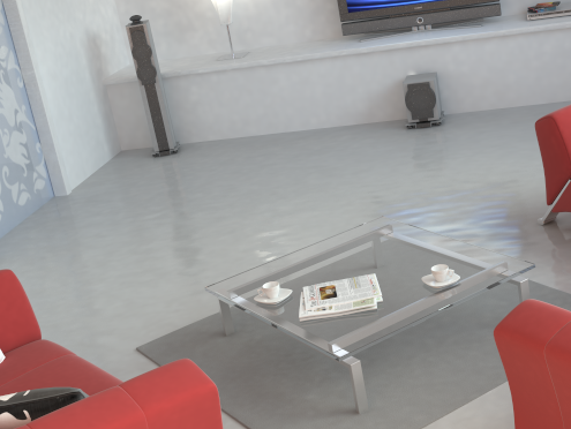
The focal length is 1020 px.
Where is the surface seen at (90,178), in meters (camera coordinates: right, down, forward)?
(-1.58, -0.30, 8.50)

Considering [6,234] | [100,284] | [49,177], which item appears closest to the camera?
[100,284]

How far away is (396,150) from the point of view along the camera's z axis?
25.2 ft

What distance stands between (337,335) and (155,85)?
4.79 metres

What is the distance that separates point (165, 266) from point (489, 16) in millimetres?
3804

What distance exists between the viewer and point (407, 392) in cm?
426

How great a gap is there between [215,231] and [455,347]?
2505 millimetres

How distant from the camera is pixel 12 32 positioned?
775 cm

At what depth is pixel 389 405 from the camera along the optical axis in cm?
419

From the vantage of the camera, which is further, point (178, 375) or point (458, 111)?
point (458, 111)

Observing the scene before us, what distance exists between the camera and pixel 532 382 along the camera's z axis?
3260 millimetres

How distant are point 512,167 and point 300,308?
2829 mm

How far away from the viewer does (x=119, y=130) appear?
30.0 feet

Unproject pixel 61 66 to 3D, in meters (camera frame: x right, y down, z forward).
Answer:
(-1.76, -1.18, 8.28)

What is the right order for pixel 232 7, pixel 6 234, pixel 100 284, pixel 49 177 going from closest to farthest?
pixel 100 284 < pixel 6 234 < pixel 49 177 < pixel 232 7

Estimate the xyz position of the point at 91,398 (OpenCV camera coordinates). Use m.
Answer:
(-0.59, 0.57, 3.23)

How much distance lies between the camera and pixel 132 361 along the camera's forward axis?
508 cm

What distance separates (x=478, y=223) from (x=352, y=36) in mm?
3438

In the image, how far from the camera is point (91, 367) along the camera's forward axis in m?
4.17

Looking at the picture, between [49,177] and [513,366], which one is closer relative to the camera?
[513,366]

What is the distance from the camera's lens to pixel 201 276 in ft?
19.6

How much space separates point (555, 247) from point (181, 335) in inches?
79.9

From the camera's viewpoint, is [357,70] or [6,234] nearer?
[6,234]
